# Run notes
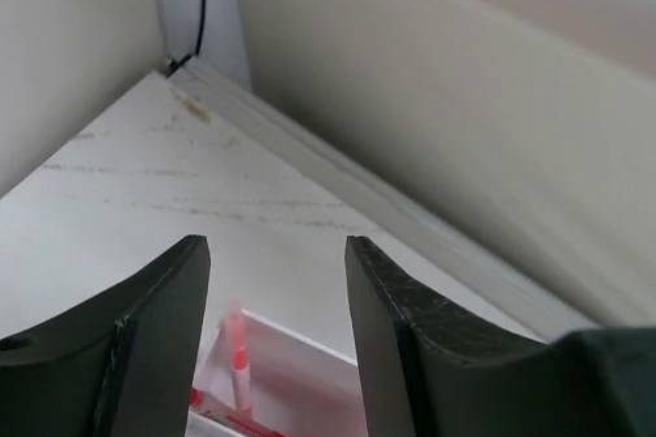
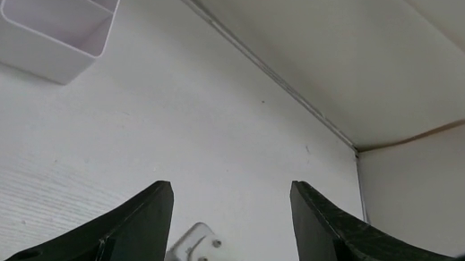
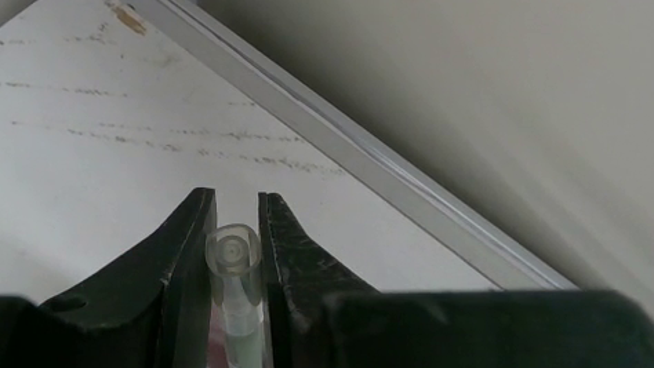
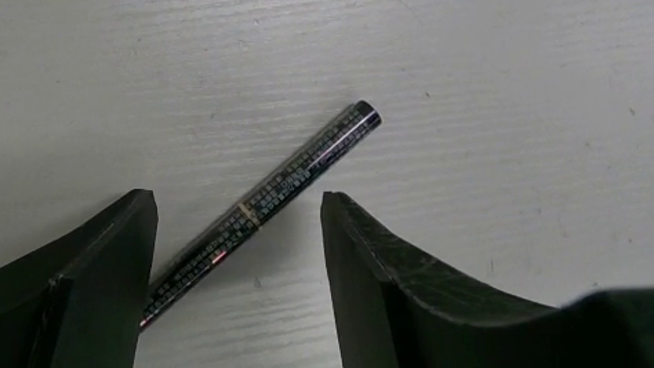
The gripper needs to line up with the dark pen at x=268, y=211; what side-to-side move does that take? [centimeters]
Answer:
Right by 0.9cm.
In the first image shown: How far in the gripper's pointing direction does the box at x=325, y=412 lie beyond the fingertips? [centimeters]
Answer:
0.8cm.
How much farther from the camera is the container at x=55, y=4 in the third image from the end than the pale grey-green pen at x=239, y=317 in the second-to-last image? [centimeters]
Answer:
22.1cm.
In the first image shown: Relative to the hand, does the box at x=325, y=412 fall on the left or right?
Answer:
Right.
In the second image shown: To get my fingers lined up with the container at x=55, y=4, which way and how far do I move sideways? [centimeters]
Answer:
Left by 18.4cm.
